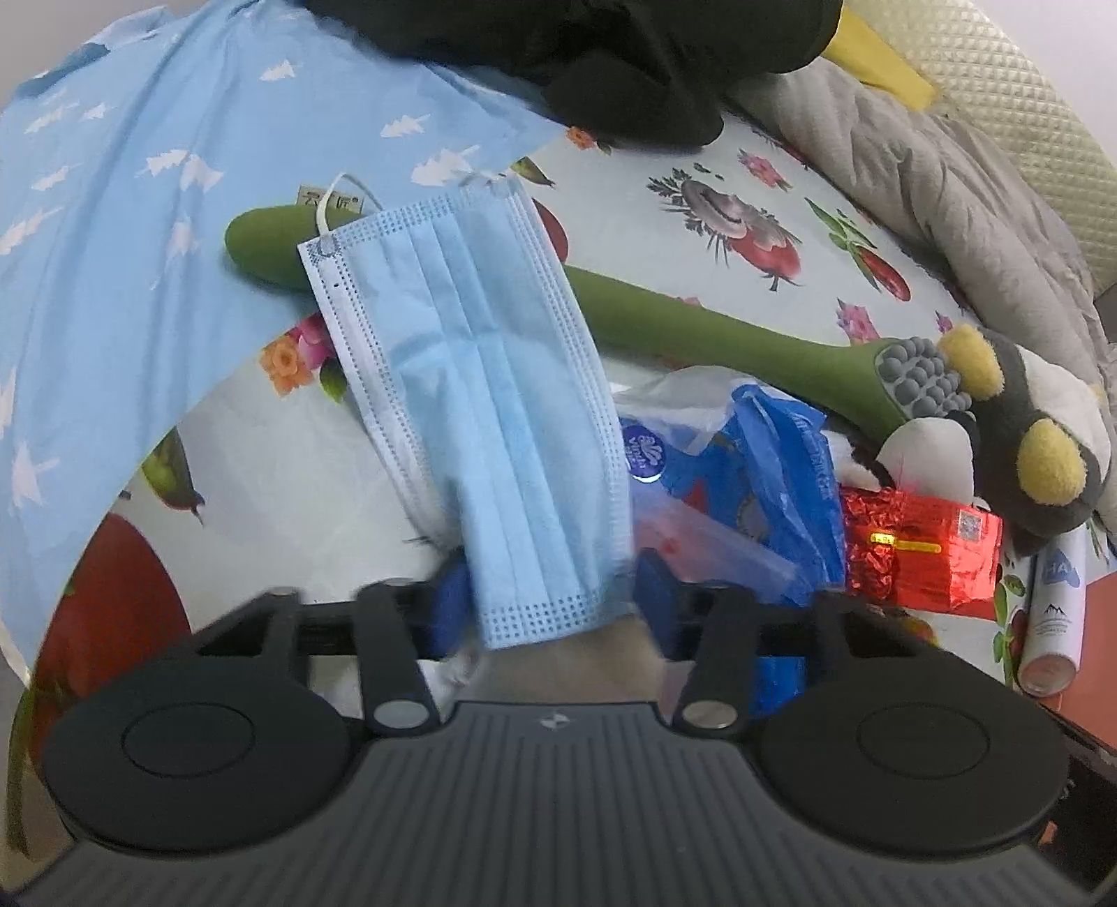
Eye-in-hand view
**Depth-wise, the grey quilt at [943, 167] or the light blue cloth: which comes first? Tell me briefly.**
The light blue cloth is closer.

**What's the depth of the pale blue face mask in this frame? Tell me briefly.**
I'd say 0.173 meters.

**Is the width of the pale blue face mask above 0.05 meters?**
yes

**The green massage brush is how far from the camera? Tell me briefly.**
0.234 meters, roughly.

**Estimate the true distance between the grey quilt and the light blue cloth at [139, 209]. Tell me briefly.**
I'd say 0.695 meters.

